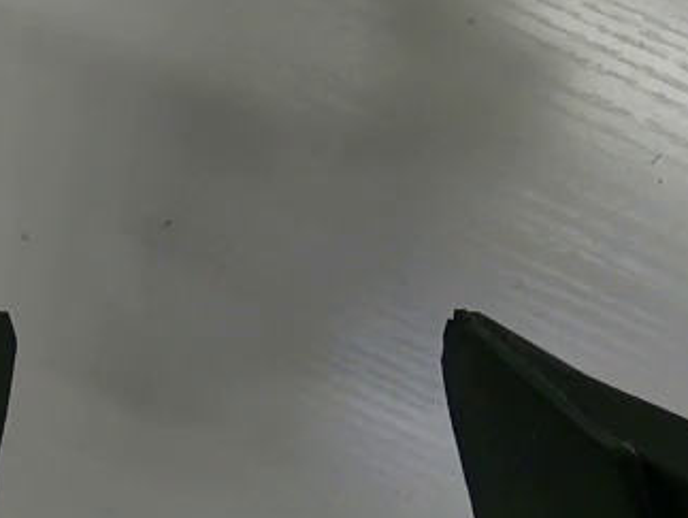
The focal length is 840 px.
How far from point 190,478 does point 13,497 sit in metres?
0.057

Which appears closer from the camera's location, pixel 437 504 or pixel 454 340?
pixel 454 340

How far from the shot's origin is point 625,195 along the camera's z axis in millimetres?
199

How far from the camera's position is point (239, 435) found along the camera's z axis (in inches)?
9.03

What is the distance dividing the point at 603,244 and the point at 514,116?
0.120 feet

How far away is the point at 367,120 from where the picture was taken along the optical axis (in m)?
0.200

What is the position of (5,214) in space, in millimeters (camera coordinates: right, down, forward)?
(-91, -12, 217)

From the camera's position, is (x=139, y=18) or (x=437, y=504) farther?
(x=437, y=504)

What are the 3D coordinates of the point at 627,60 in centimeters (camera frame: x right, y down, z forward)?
(6.2, -4.4, 19.0)

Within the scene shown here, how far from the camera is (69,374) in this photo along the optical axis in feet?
0.754

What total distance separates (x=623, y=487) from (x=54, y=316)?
0.572ft

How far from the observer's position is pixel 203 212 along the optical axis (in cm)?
21.1

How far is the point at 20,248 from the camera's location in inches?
8.64

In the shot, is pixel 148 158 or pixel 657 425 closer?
pixel 657 425

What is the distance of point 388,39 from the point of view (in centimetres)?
19.3

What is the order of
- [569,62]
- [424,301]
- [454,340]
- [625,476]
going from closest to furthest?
[625,476] → [454,340] → [569,62] → [424,301]

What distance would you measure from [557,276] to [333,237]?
0.176 feet

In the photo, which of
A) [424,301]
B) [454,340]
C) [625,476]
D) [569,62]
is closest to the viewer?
[625,476]

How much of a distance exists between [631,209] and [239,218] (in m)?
0.092

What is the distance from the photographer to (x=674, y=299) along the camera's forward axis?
205 millimetres

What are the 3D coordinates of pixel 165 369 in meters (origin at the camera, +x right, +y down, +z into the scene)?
(-0.049, 0.030, 0.226)

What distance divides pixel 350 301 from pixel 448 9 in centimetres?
7.4

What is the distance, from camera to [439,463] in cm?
22.5
